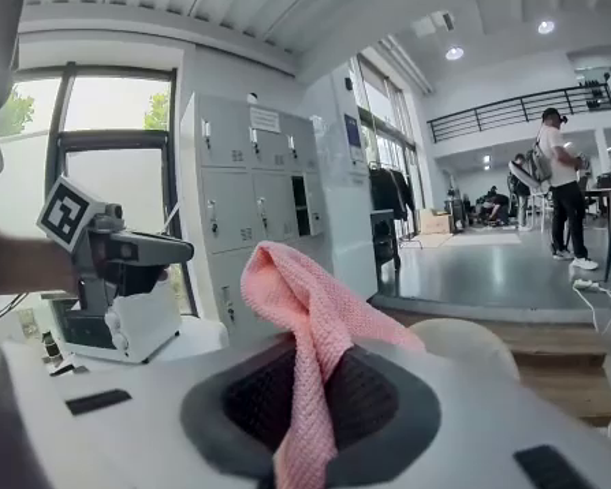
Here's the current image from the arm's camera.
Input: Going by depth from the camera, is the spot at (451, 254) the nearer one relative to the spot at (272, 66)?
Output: no
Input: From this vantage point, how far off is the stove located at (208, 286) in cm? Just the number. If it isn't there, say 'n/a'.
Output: n/a
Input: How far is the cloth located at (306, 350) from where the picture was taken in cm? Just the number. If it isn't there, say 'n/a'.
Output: 9
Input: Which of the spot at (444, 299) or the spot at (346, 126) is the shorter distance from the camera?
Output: spot at (444, 299)
